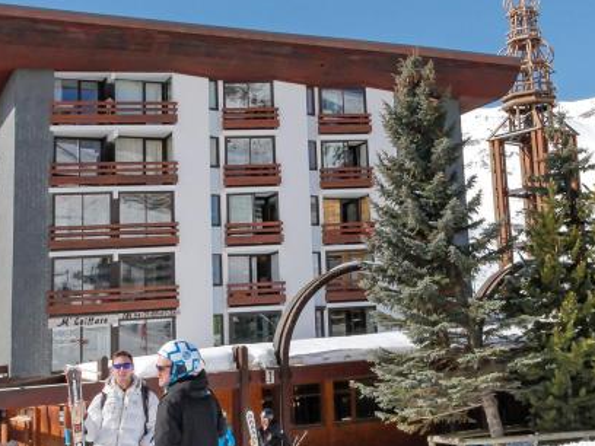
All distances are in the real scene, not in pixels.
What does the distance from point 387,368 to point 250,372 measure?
161 inches

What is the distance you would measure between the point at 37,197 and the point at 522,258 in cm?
2152

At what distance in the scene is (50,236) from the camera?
3587 cm

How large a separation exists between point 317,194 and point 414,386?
19.4m

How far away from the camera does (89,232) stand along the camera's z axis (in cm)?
3623

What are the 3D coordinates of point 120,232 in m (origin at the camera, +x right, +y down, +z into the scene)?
(-7.56, 0.41, 36.56)

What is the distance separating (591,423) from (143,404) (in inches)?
605

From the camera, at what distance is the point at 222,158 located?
39224mm

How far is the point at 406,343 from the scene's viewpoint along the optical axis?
998 inches

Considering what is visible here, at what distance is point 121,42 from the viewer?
36698 mm

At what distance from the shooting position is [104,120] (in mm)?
37296

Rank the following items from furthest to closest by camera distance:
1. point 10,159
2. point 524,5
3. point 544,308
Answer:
point 524,5 → point 10,159 → point 544,308

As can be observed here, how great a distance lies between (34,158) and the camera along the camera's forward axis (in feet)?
120

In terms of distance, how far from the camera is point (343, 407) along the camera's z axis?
2500cm

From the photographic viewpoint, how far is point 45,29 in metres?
35.2

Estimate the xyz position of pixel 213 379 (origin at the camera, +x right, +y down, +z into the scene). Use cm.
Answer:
(-225, 424, 2280)

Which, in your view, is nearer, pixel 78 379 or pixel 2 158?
pixel 78 379

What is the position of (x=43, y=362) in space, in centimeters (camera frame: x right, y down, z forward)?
(-1032, 568, 3484)

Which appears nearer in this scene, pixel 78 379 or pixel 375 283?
pixel 78 379

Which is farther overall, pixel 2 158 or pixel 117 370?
pixel 2 158

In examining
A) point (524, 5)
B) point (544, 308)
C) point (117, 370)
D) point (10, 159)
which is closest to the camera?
point (117, 370)

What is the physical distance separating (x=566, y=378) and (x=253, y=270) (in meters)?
20.2

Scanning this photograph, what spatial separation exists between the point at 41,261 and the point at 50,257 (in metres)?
0.42
